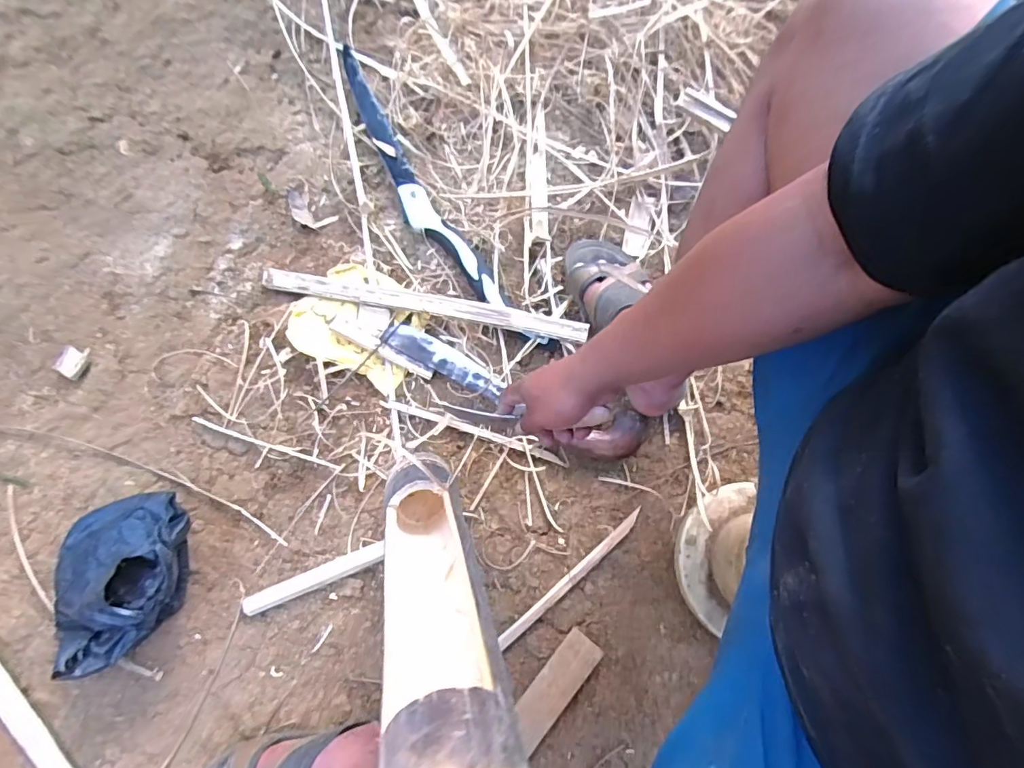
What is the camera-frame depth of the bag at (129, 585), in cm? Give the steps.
Edges: (116, 500), (116, 663)
True span across the view: about 20.1 cm
Span in pixels = 663 - 500 = 163 px
Focal length: about 510 px
Distance from the camera = focal length * true span / span in pixels = 510 * 20.1 / 163 = 62.9 cm
